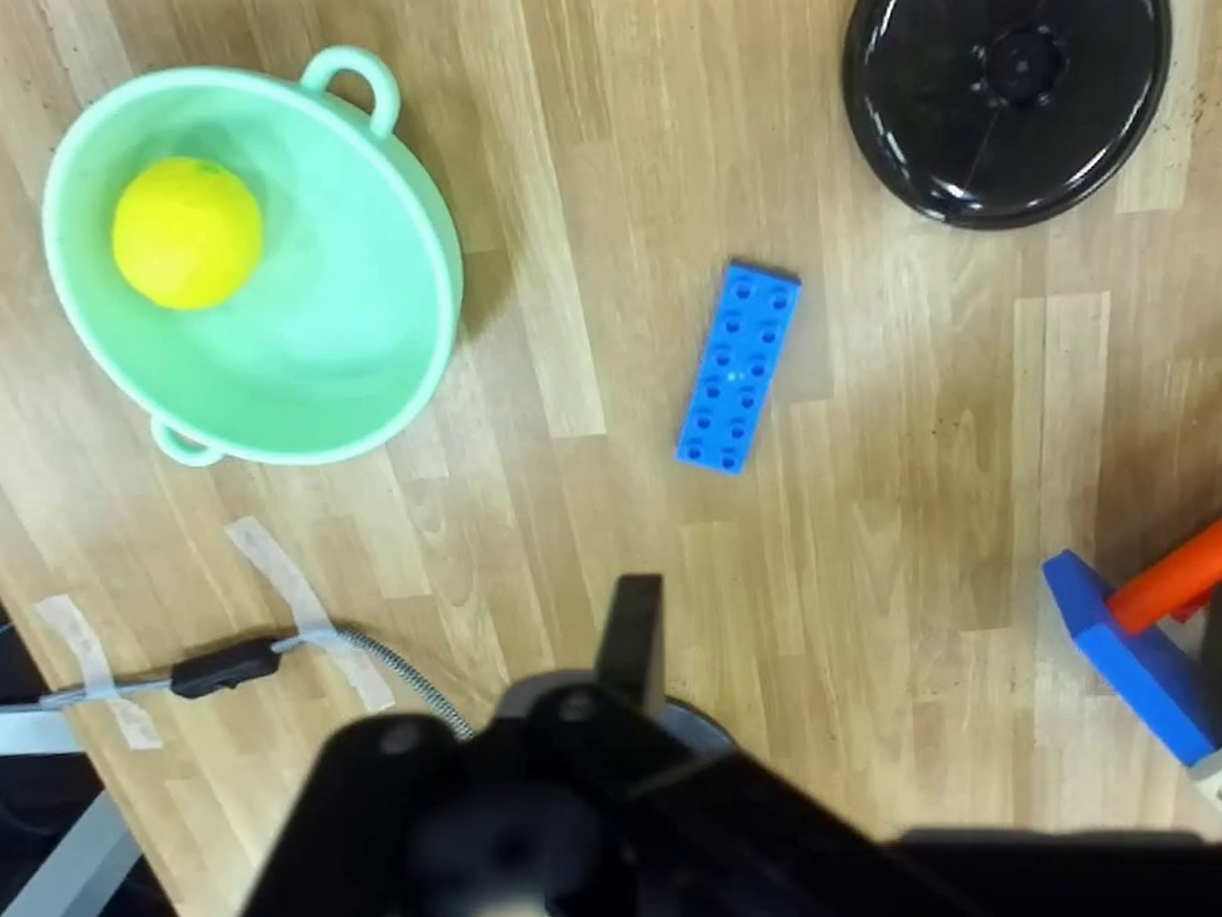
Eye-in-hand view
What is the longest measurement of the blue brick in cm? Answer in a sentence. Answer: It comes to about 10 centimeters.
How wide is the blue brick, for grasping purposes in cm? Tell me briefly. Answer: Close to 3 centimeters.
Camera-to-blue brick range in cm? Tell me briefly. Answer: Depth: 44 centimeters.
